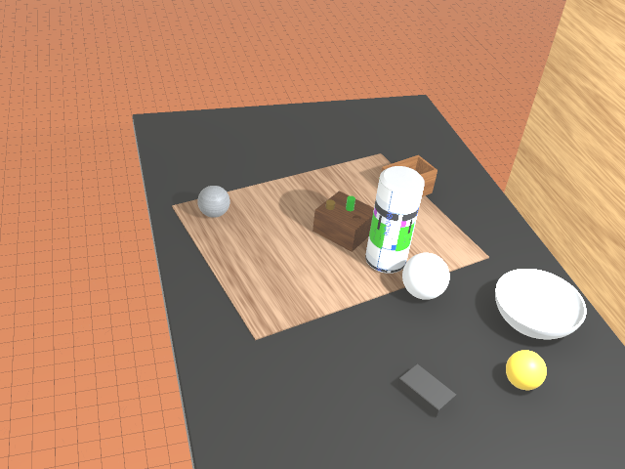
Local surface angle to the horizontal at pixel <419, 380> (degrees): 0
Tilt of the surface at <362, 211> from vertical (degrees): 89
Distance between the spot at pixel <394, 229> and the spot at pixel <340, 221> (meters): 0.09
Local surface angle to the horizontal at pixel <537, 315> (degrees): 0
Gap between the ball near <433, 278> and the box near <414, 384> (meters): 0.10
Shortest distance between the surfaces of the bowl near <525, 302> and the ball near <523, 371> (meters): 0.03
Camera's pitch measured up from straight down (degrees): 50
